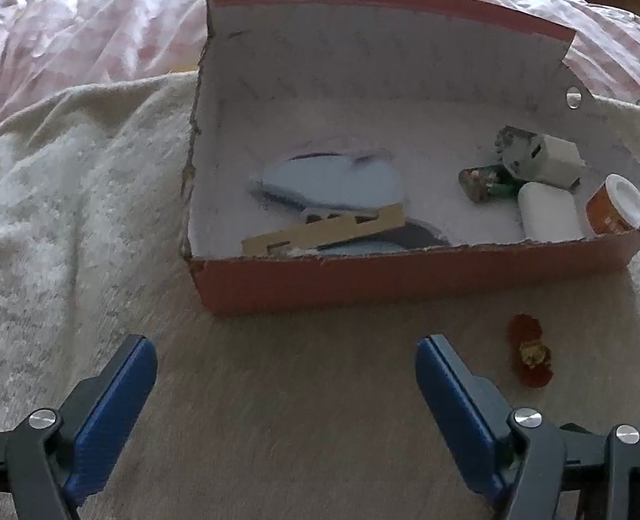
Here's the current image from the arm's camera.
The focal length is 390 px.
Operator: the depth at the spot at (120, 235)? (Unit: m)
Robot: Around 0.187 metres
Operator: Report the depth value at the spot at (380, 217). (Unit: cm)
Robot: Around 17.5 centimetres
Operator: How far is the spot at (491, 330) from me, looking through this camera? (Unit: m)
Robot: Around 0.180 metres
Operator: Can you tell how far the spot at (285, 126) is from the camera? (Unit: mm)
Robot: Around 241 millimetres
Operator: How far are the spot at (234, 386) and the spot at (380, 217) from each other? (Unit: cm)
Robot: Around 9.9 centimetres
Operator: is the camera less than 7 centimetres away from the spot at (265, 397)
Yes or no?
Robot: No
